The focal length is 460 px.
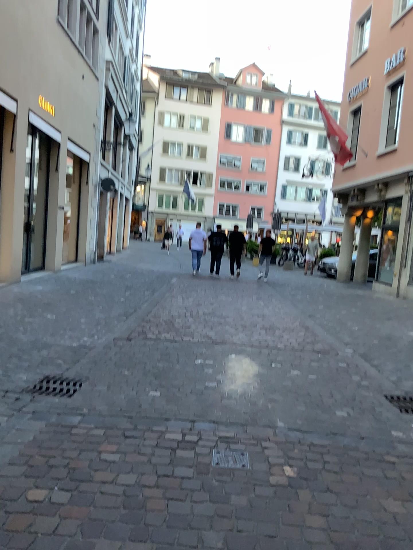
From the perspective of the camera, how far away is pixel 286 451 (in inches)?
110

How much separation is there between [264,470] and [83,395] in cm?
168

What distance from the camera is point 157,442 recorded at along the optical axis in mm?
2801

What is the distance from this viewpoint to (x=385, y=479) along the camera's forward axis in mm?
2557

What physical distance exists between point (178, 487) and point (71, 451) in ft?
2.39

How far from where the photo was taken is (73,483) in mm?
2281

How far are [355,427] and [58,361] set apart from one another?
2785 mm

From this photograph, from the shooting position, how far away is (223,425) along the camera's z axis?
3127mm

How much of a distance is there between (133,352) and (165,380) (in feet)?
2.96

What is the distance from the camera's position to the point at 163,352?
15.9 feet

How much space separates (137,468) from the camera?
2467mm

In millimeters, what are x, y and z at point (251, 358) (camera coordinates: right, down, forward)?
(484, 946, 4801)

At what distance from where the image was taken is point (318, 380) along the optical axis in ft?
14.2

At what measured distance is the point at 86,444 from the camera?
2729 millimetres

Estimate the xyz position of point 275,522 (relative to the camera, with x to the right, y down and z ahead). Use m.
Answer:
(0.31, 1.14, 2.05)

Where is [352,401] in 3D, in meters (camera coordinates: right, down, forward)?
(1.25, 1.13, 3.87)
